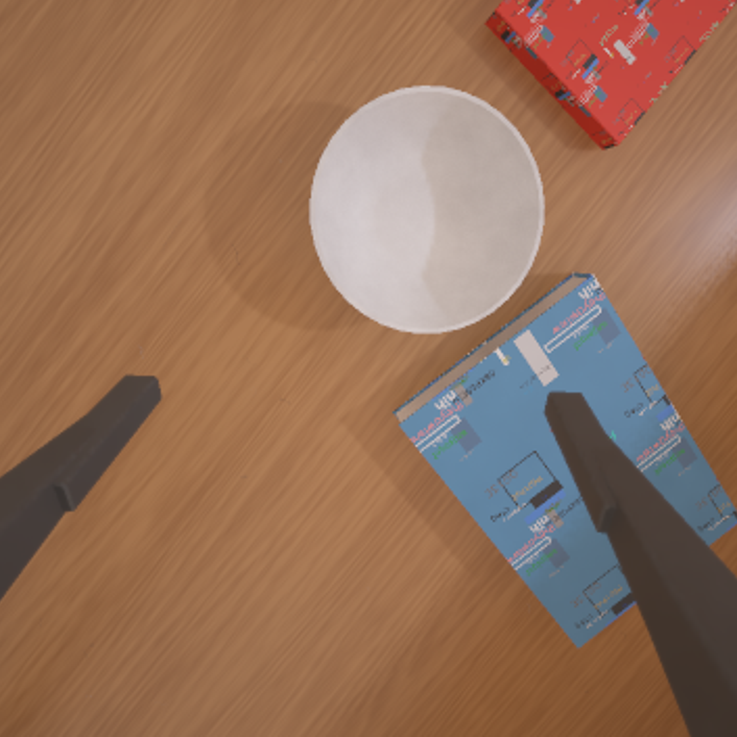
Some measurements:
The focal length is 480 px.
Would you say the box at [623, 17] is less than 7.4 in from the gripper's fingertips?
no
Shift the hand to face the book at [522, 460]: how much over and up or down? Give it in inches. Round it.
4 in to the right, 6 in down
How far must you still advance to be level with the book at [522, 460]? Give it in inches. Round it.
6 in
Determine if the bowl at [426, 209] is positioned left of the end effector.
no
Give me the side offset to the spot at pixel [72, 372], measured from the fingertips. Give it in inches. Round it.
8 in to the left
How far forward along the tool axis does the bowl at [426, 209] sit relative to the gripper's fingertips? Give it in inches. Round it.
9 in
